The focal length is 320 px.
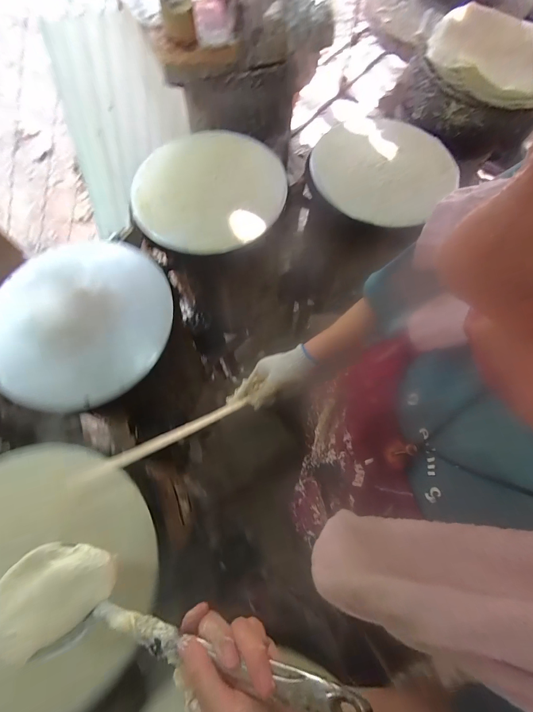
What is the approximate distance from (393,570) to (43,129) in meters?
2.915

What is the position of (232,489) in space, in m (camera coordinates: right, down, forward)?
(-0.139, 0.542, 1.300)

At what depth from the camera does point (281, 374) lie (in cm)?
53.4

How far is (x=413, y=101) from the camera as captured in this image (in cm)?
101.4

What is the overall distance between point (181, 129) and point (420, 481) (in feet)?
5.184

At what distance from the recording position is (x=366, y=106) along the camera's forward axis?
2.161 metres

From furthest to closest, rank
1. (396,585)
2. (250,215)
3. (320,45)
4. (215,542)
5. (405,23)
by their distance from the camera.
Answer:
(405,23)
(215,542)
(320,45)
(250,215)
(396,585)

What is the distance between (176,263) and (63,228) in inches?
48.93

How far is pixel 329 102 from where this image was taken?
2068mm

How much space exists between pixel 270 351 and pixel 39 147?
212.2 centimetres

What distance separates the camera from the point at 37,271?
27.38 inches

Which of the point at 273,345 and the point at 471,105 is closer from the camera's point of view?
the point at 471,105

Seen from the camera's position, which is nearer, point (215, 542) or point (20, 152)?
point (215, 542)

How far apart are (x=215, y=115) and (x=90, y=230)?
4.382 feet

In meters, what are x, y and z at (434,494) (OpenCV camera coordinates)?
(0.125, 0.103, 0.238)

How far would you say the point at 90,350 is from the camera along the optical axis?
65.8 cm

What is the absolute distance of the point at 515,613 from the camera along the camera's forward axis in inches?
6.32

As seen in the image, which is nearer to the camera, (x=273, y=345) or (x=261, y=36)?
(x=261, y=36)

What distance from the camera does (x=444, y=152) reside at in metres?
0.832

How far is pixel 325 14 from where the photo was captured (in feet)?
2.820

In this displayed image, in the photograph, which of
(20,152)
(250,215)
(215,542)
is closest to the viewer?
(250,215)

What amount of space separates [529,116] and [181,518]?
4.882ft

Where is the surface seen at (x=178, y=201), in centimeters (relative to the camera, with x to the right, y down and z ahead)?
(-21.2, -37.5, 77.7)
